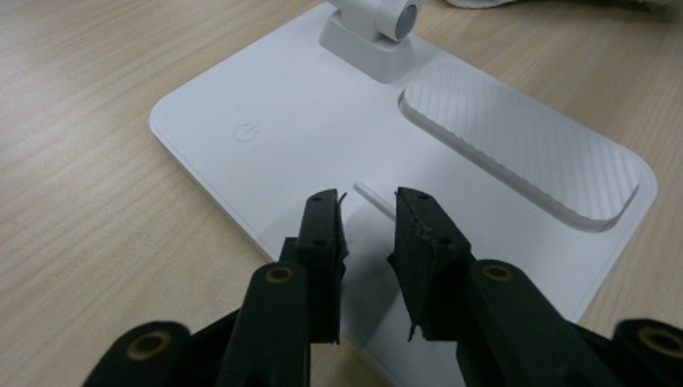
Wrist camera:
What is the distance between the camera and point (x=195, y=150)? Answer in inches. Return JSON.
=> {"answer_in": 5.3}
camera to the power symbol at (x=244, y=131) distance pls
Answer in inches. Return JSON.
=> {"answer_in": 5.5}
What is the direct line distance between point (x=253, y=63) and point (x=195, y=150)? Answer in inches. Return JSON.
=> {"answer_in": 2.1}
Need depth of point (x=253, y=63) from the camera. Answer in inches. Return JSON.
=> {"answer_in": 6.3}
what depth is point (x=421, y=144) at
Answer in inches. Return JSON.
=> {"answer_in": 5.3}
Is point (x=144, y=166) set back farther from the camera than point (x=627, y=173)? Return JSON.
=> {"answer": true}
How much distance separates the camera from point (x=419, y=265)? Answer in inches. Return JSON.
=> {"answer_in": 3.0}
How far away does point (x=250, y=245) sit from the point where this was shot? Answer in inches. Return JSON.
=> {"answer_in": 5.0}
